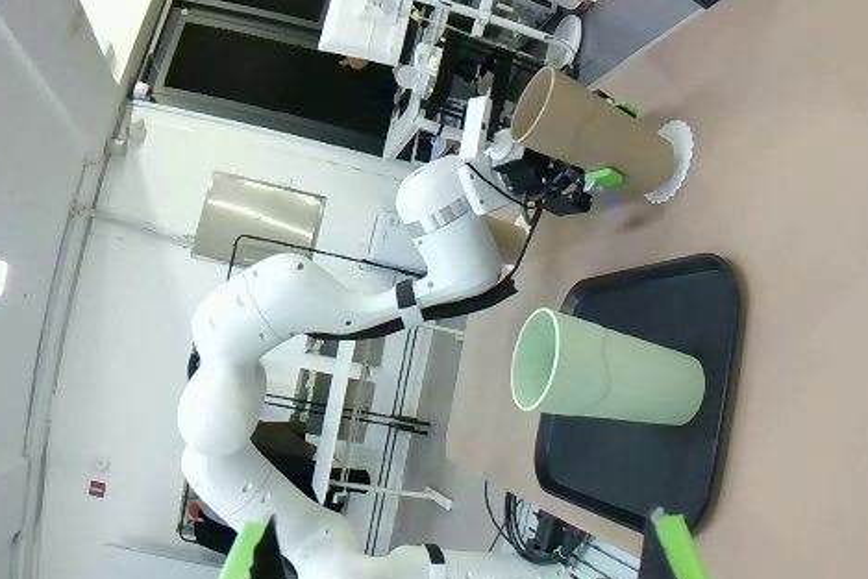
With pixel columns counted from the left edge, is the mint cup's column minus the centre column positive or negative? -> Positive
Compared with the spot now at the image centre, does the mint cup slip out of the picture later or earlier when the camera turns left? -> Earlier
